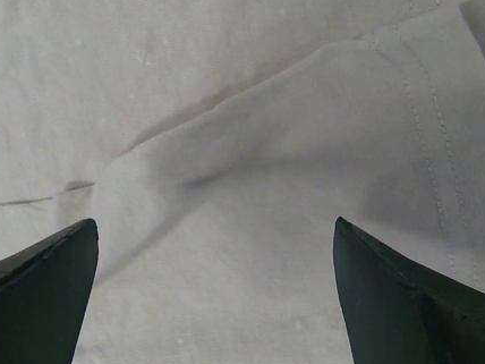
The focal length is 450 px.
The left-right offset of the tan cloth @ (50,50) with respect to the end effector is 0.072 m left.
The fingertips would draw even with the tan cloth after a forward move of 0.081 m.
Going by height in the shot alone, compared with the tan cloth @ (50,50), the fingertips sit lower.
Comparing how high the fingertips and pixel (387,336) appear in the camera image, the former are higher.
